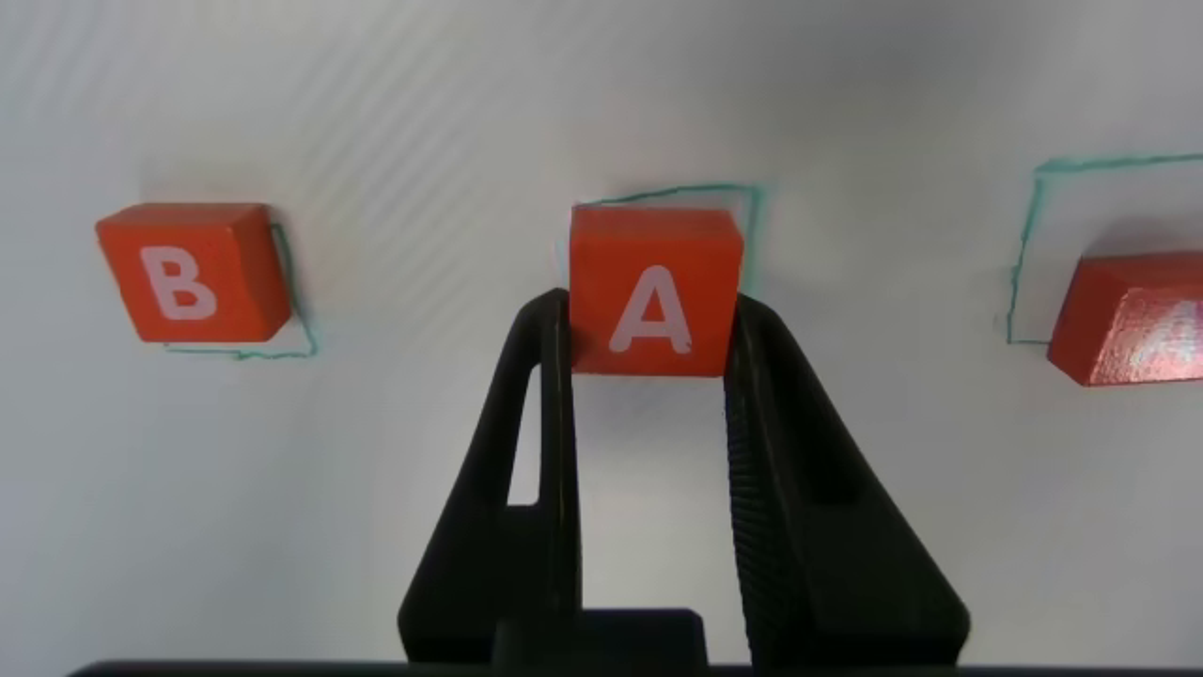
The estimated width of the block at (x=653, y=256) is 31 millimeters.
